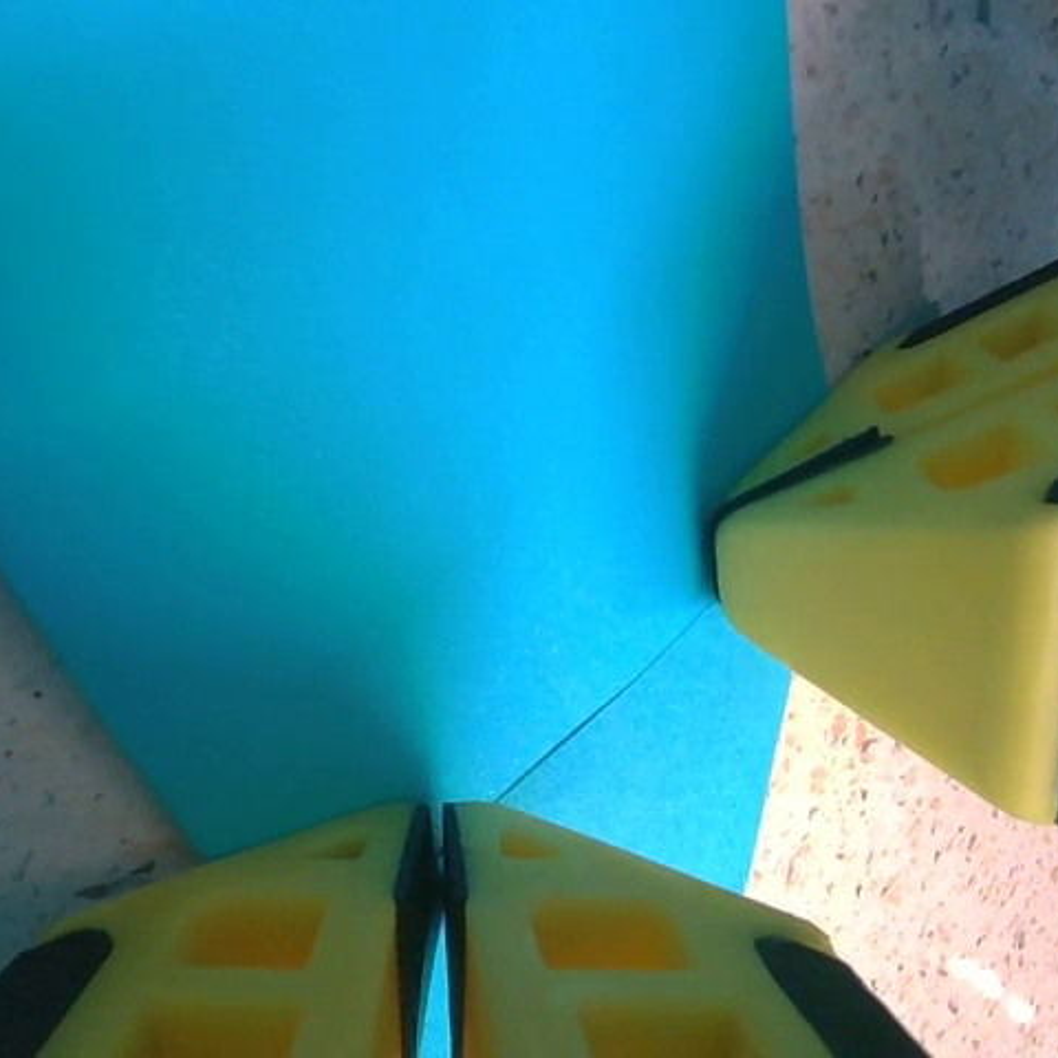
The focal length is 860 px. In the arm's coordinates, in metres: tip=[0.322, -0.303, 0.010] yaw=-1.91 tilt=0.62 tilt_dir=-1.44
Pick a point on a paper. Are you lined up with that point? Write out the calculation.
Paper: pixel (331, 397)
Spot straight below the gripper: (430, 843)
Offset right in the image ≈ -0.011 m
Offset up in the image ≈ 0.048 m
Image right, in the arm's axes = (cos(yaw), sin(yaw)) = (cos(-1.91), sin(-1.91)) = (-0.333, -0.943)
Image up, in the arm's axes = (-sin(yaw), cos(yaw)) = (0.943, -0.333)
Move = offset right * image right + offset up * image up = -0.011 * (-0.333, -0.943) + 0.048 * (0.943, -0.333) = (0.049, -0.006) m
Target = tip + move = (0.322, -0.303) + (0.049, -0.006) = (0.371, -0.309) m
Distance to move = sqrt(0.049^2 + (-0.006)^2) = 0.049 m
Lined up (within 0.02 m)? 0.049 >= 0.02, so no
